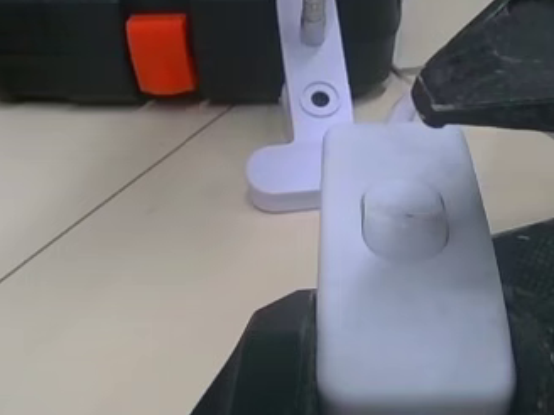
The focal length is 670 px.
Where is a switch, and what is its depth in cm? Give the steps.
Position in the image: (412, 284)
Edge pixels: (320, 283), (500, 283)
Span in pixels = 500 - 320 = 180 px
Actual span ≈ 2.3 cm
Distance from the camera = focal length × actual span / span in pixels = 670 × 2.3 / 180 = 8.6 cm
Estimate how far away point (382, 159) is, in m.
0.101
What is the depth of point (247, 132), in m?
0.351
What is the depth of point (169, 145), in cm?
34.1
